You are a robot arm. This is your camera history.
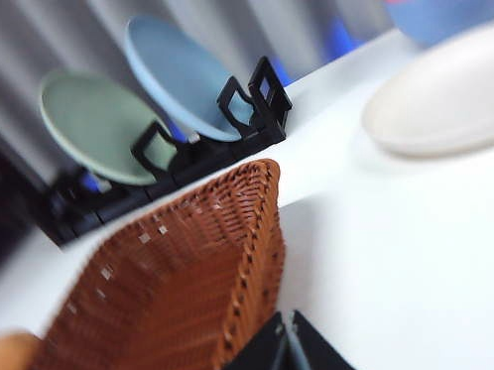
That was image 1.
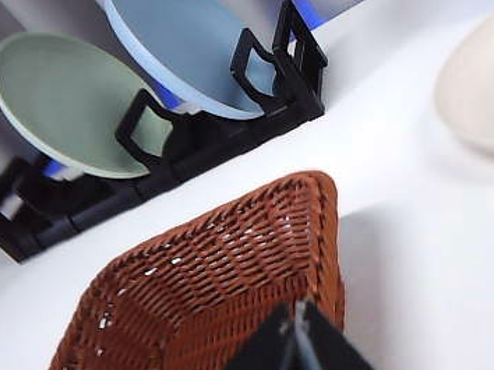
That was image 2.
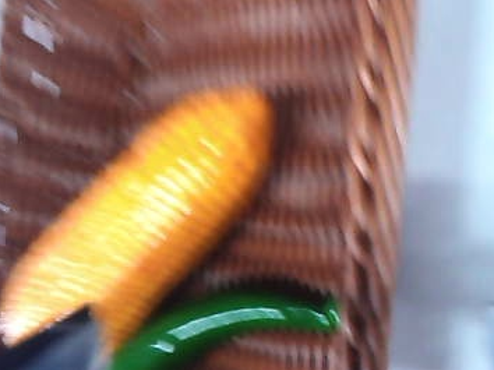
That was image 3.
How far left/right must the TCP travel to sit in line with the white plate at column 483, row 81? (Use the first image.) Right: 18.5 cm
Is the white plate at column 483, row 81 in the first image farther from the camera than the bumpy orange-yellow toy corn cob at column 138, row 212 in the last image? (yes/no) Yes
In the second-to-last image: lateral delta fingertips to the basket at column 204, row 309 Left: 6.4 cm
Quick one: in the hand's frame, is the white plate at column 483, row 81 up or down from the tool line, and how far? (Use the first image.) Up: 5.6 cm
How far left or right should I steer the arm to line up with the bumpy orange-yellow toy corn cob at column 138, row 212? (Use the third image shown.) Left: 5.6 cm
